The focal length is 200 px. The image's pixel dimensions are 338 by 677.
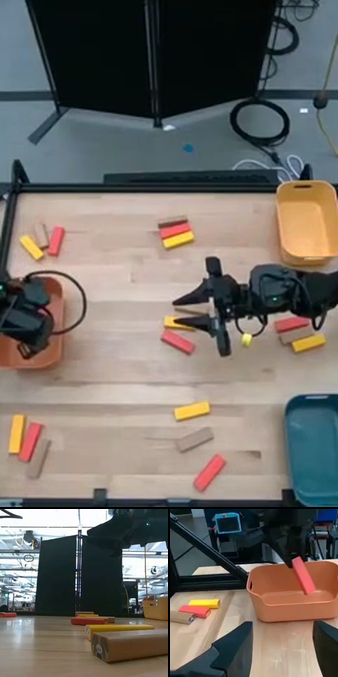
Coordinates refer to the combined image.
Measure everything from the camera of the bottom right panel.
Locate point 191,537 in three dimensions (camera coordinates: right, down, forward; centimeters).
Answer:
(-15.7, -14.0, 52.0)

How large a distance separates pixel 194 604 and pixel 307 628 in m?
0.278

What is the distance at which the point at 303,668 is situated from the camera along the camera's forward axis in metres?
0.316

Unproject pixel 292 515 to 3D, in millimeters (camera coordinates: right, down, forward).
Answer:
(60, -121, 312)

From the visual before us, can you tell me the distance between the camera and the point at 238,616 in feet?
1.517

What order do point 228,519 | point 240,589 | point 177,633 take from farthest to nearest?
point 228,519 > point 240,589 > point 177,633

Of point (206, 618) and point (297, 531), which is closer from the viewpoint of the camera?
point (297, 531)

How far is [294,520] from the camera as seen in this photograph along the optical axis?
317 millimetres

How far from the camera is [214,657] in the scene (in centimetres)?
6.6

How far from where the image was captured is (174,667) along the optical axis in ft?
1.167

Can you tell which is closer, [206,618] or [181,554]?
[206,618]

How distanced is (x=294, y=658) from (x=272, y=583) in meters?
0.221

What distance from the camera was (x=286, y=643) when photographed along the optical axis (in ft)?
1.204

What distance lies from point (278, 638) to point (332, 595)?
0.180 meters

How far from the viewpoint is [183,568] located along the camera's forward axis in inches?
121.06

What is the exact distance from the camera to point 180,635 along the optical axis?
0.429 m

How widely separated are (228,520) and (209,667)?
251.7 cm
